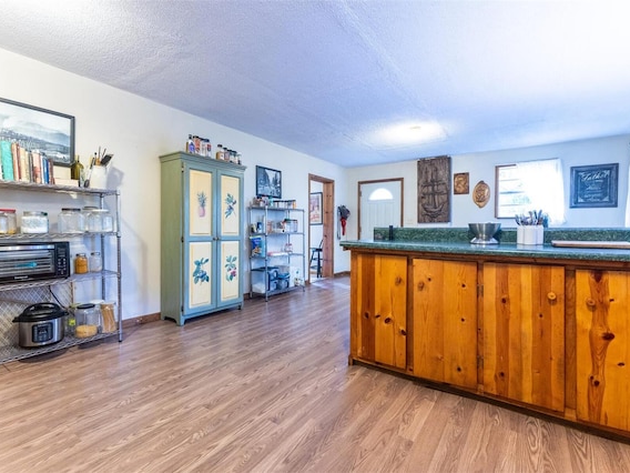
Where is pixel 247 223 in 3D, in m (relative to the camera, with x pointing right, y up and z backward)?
(-1.02, 0.19, -4.78)

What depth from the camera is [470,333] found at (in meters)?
1.95

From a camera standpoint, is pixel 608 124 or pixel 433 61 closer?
pixel 433 61

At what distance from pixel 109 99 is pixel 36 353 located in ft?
7.91

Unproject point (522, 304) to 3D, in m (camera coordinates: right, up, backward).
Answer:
(1.18, -0.39, -1.79)

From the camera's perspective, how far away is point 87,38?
92.1 inches

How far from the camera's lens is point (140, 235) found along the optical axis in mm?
3470

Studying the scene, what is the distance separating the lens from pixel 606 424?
1.59 m

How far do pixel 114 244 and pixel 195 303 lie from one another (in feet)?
3.41

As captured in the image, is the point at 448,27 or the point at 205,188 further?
the point at 205,188

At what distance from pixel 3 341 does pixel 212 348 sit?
5.38 feet

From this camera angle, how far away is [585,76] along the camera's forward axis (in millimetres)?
2906

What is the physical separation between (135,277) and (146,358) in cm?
118

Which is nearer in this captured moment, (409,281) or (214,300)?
(409,281)

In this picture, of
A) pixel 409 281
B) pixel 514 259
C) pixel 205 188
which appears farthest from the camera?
pixel 205 188

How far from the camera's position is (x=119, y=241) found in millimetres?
2899

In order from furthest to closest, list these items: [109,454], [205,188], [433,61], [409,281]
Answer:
[205,188]
[433,61]
[409,281]
[109,454]

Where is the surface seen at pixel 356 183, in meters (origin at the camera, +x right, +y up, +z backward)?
(0.96, 1.22, -7.27)

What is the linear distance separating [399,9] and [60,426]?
3.15 metres

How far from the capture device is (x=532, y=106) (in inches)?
143

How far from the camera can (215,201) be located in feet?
12.5

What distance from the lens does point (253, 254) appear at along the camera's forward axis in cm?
472

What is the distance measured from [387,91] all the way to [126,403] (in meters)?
3.43
